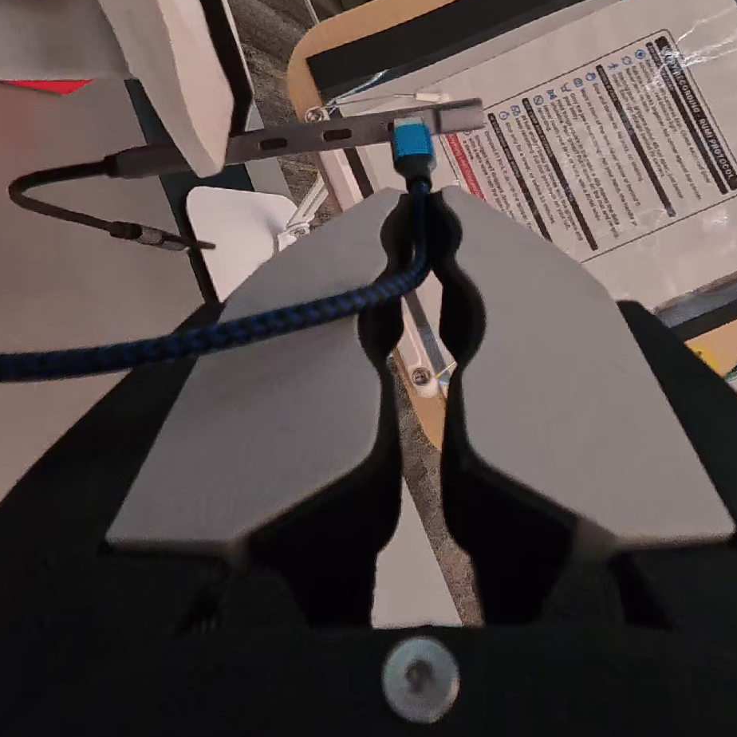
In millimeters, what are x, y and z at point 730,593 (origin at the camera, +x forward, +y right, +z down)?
(63, 34, 20)

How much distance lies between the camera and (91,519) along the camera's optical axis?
74 mm

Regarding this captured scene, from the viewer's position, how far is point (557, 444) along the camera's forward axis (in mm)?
76

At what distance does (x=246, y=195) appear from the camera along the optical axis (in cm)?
56.9

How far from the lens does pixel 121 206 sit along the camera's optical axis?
448 millimetres

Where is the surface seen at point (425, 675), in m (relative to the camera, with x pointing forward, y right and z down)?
(0.059, 0.005, 0.024)

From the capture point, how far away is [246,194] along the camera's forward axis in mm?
572

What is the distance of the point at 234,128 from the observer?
0.607 ft

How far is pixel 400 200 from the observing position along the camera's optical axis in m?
0.117

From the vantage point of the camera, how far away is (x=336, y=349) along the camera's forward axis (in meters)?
0.089

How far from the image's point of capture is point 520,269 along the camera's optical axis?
10.0 centimetres
